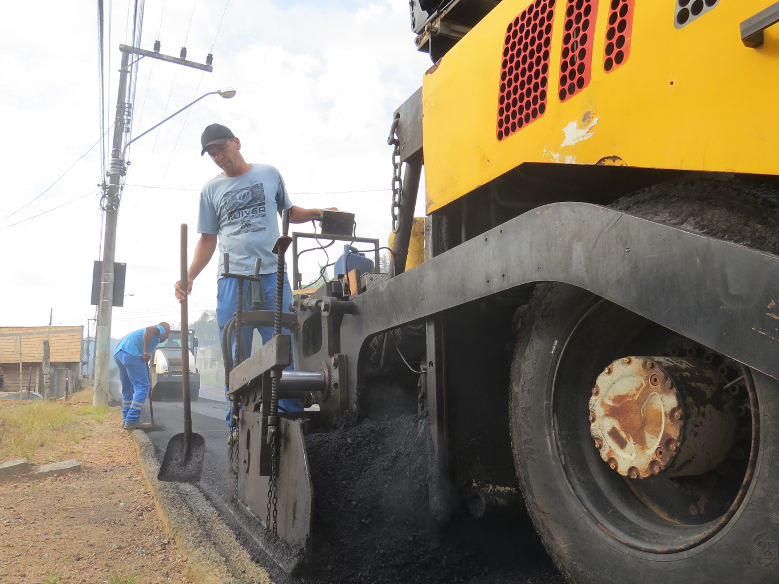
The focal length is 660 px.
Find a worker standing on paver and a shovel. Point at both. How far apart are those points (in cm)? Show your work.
Worker standing on paver: pixel (243, 231), depth ≈ 352.8 cm
Shovel: pixel (186, 440), depth ≈ 354.0 cm
Gap across the image ≈ 116.8 cm
Depth gap = 354.0 - 352.8 = 1.2 cm
Distance = sqrt(gap across the image^2 + depth gap^2) = sqrt(116.8^2 + 1.2^2) = 116.8 cm
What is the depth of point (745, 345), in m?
1.323
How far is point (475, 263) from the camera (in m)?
1.792
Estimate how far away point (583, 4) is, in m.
1.604
